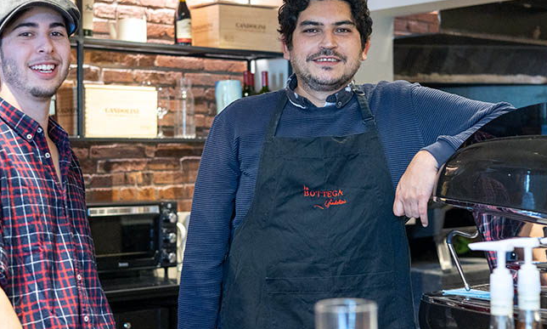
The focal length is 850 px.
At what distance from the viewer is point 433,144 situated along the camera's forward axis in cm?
206

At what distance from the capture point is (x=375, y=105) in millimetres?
2292

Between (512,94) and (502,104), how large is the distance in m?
3.44

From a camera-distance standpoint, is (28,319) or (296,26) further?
(296,26)

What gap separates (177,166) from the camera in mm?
4528

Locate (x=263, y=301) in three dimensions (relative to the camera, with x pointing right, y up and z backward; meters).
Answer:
(-0.02, -0.34, -2.13)

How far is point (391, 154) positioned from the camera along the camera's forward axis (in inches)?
87.8

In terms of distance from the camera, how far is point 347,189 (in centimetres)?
218

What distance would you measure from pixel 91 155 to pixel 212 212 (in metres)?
2.11

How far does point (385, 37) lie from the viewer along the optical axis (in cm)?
466

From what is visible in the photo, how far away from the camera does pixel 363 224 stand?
214cm

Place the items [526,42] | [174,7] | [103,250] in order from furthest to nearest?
1. [526,42]
2. [174,7]
3. [103,250]

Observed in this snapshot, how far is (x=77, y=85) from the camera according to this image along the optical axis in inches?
151

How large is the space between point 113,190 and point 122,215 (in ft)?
1.97

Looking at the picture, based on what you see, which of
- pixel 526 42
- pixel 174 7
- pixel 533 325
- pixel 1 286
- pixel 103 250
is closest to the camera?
pixel 533 325

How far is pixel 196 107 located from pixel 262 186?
244 cm

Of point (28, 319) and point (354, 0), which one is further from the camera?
point (354, 0)

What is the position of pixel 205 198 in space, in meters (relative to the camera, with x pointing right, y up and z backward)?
(-0.18, -0.09, -2.24)

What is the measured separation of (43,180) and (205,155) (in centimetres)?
57

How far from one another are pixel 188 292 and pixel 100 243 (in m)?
1.48

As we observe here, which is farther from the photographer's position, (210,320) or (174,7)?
(174,7)

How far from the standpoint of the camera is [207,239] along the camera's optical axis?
2.23m

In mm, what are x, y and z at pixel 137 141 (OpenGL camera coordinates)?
(-639, 108, -3960)
